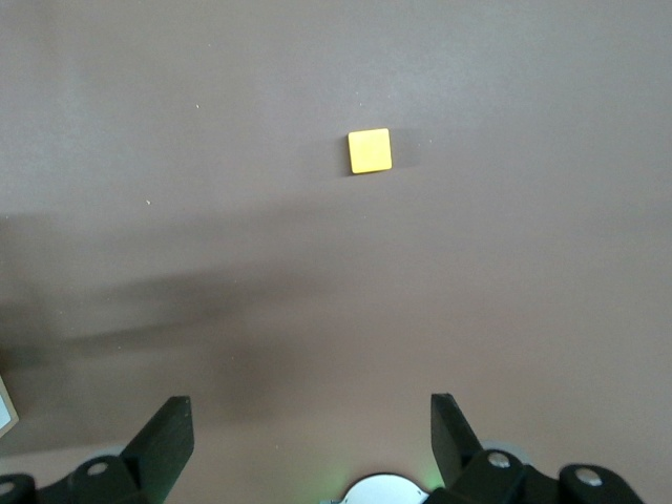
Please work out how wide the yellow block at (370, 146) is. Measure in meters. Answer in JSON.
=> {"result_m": 0.050}
